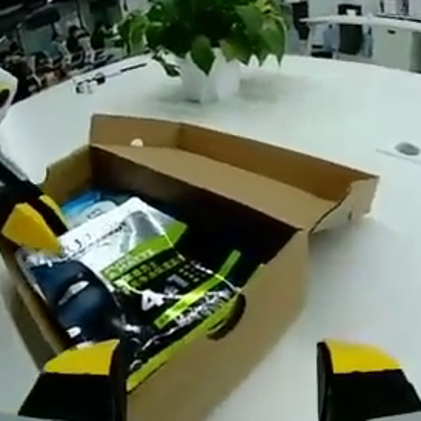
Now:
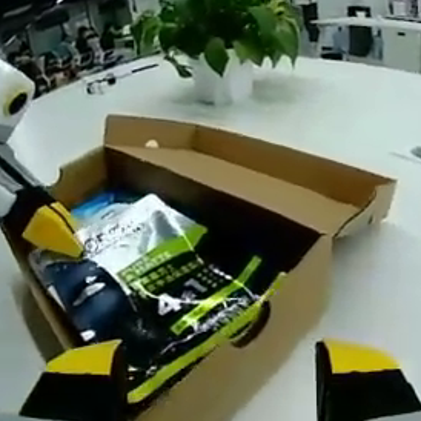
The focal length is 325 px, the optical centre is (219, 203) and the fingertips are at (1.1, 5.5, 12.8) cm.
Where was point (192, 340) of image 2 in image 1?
[175, 333]
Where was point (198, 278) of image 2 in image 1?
[180, 274]
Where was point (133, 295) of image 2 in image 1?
[116, 292]
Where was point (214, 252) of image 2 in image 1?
[195, 249]
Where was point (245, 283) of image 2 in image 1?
[225, 277]
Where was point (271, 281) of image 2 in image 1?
[249, 276]
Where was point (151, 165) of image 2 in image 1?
[134, 163]
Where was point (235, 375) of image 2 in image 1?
[214, 368]
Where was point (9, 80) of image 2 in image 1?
out of view
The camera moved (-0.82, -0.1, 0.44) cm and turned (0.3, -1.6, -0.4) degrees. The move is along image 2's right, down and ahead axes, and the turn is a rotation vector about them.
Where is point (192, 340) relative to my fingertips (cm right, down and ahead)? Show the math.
Same point in image 1: (175, 333)
Lens distortion: too large to triangulate
Depth by eye ≈ 16.3 cm
Right of the camera ≈ -1.5 cm
Down from the camera ≈ 7.4 cm
From the fingertips = (right, down, depth) − fingertips = (-1.5, 7.4, 16.3) − (1.1, 5.5, 12.8) = (-2.6, 1.9, 3.5) cm
Is that point where the fingertips would close? no
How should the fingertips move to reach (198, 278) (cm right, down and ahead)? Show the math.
Same point in image 1: (180, 274)
Lens distortion: too large to triangulate
Depth by eye ≈ 20.3 cm
Right of the camera = (x − centre x) × depth ÷ focal length = (198 − 219) × 20.3 ÷ 325 = -1.3 cm
Down from the camera = (y − centre y) × depth ÷ focal length = (278 − 203) × 20.3 ÷ 325 = 4.7 cm
From the fingertips = (right, down, depth) − fingertips = (-1.3, 4.7, 20.3) − (1.1, 5.5, 12.8) = (-2.4, -0.8, 7.5) cm
Is that point where the fingertips would close? no
